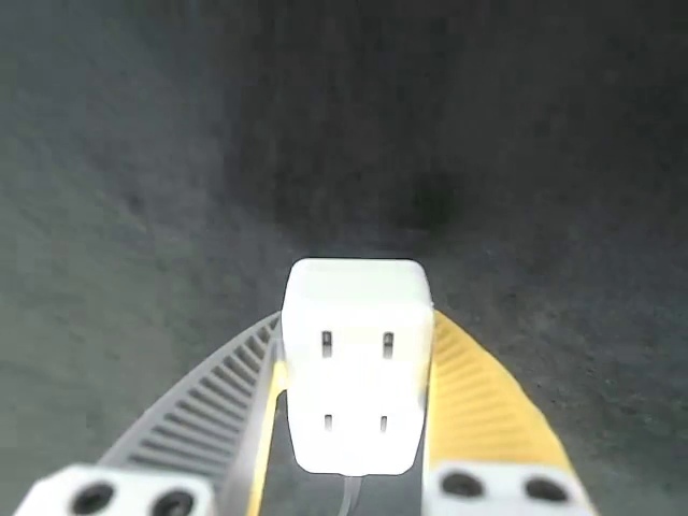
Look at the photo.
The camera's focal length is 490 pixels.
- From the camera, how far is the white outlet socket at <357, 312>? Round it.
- It's roughly 4 in from the lens.
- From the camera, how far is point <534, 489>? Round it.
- It's roughly 3 in from the lens.
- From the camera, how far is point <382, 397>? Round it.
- It's roughly 5 in from the lens.
